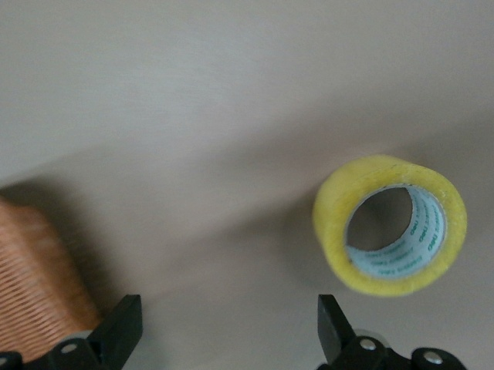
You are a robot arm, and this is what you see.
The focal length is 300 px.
Operator: Is the gripper pointing at the brown basket at (38, 285) tightly enough, meaning within 2 inches?
Robot: no
Operator: How far to go forward till I'm level with the brown basket at (38, 285)?
Robot: 2 inches
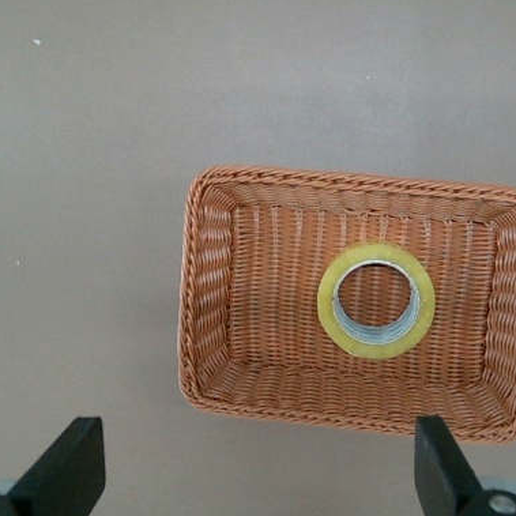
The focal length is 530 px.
Operator: Is the gripper pointing at the tape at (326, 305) tightly enough, meaning within 1 inch?
Robot: no
Operator: How far to go forward till I'm level with the tape?
Robot: 13 inches
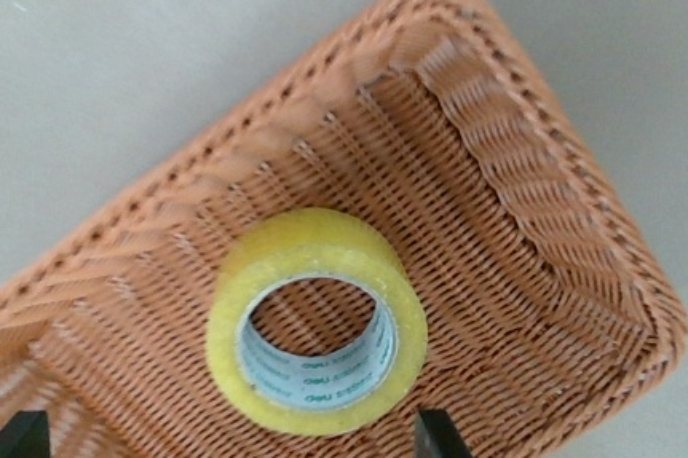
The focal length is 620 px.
Operator: How far to go forward till I'm level with the tape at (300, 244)?
Robot: 5 inches
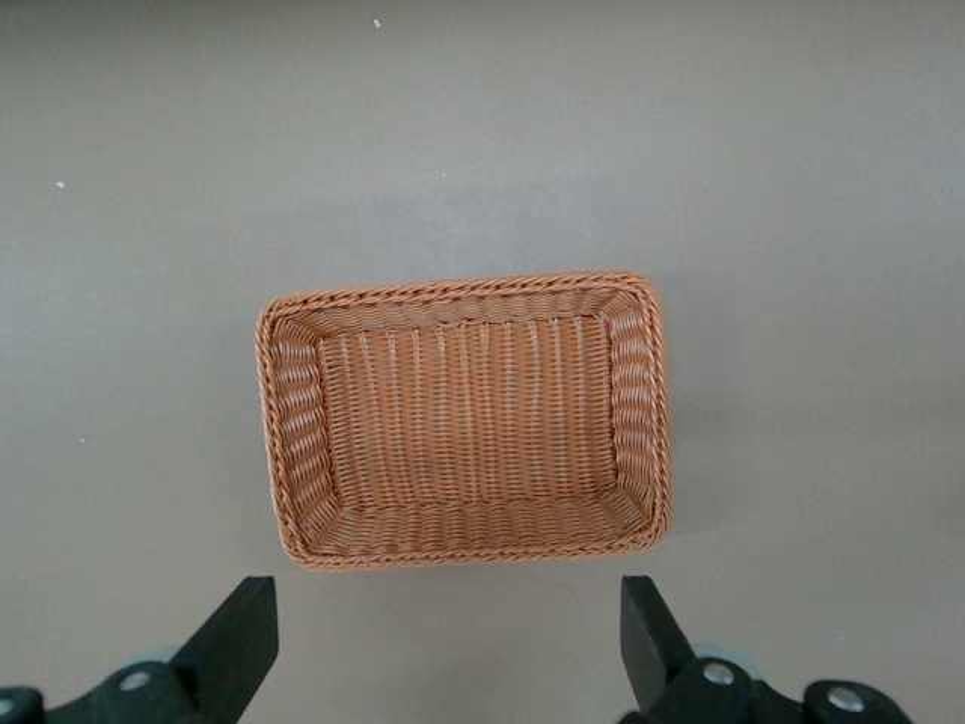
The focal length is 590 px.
Operator: How far to go forward till I'm level with the brown basket at (463, 417)?
Robot: 15 inches
